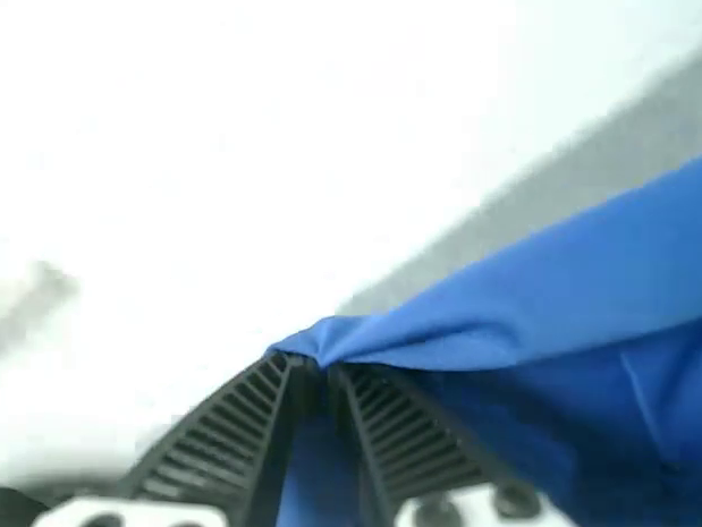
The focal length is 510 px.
[INFO] the point at [405, 105] range from camera (centimeters): 53.5
[INFO] depth of the point at [615, 172] (centimeters): 53.6
[INFO] true distance the point at [262, 56] to the point at [240, 124] (centimeters): 6.7
[INFO] Euclidean the point at [615, 172]–the point at [405, 105] (centimeters): 23.0
